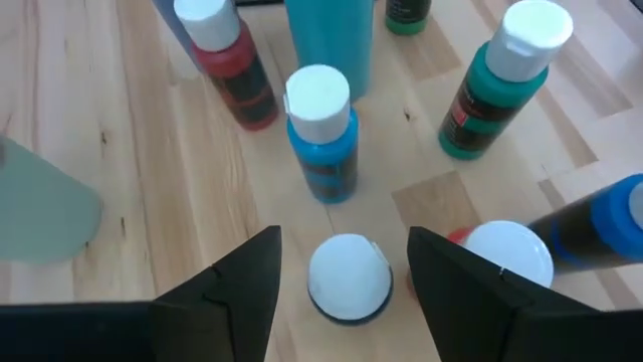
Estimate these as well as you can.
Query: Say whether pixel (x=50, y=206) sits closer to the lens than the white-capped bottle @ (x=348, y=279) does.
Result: No.
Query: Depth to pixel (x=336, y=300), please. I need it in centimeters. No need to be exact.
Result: Around 11 centimeters.
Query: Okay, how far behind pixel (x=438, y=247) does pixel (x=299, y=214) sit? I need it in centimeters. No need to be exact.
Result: Around 13 centimeters.
